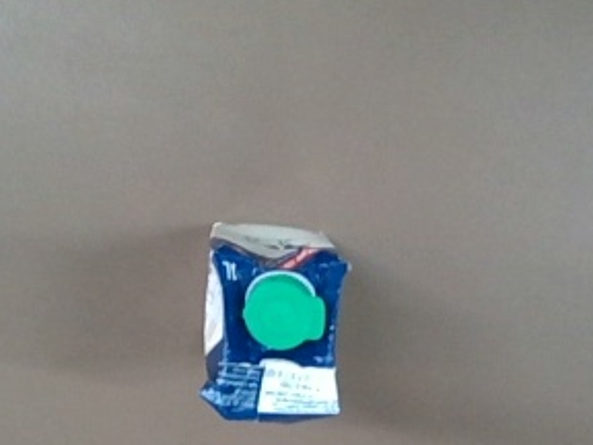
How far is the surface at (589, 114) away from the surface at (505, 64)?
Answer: Roughly 6.5cm.
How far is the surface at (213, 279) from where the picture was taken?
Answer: Maybe 39.5cm.
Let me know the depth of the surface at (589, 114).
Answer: The camera is 54.1cm from the surface at (589, 114).
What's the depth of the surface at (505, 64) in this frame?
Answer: Roughly 53.7cm.
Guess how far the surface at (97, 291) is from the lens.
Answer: Close to 53.5cm.
